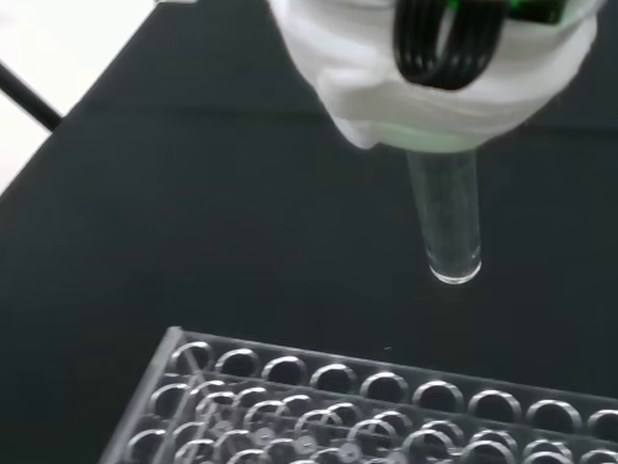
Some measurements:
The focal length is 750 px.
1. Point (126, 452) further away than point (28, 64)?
No.
